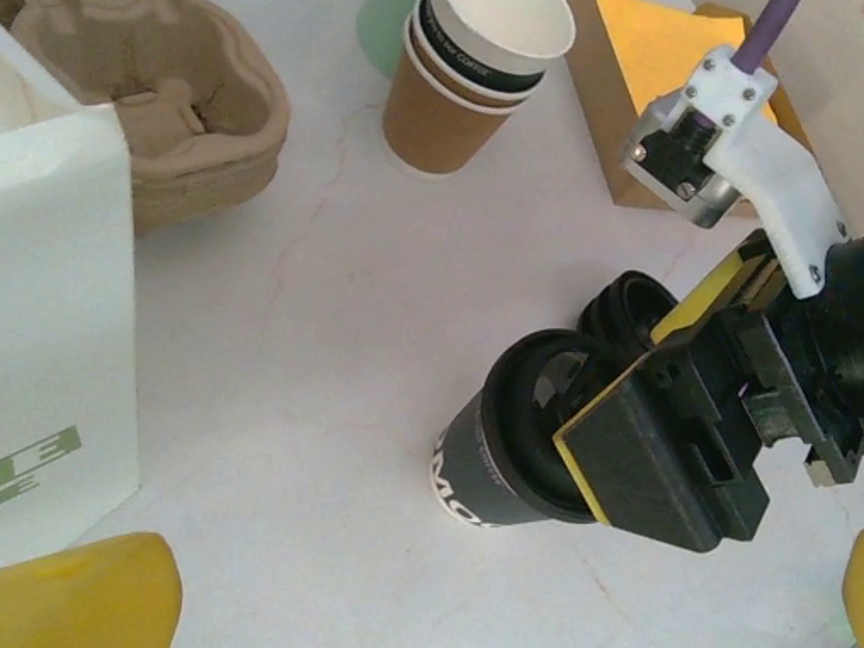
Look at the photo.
**Question:** For someone facing the lens head-on, which arm, left or right, could reach the white paper bag @ (46, 458) without crossing their body?
**Answer:** right

**Question:** The white paper bag @ (46, 458) gets reached by a sideways scan starting at the image centre if the scan goes which way, right or left?
**Answer:** left

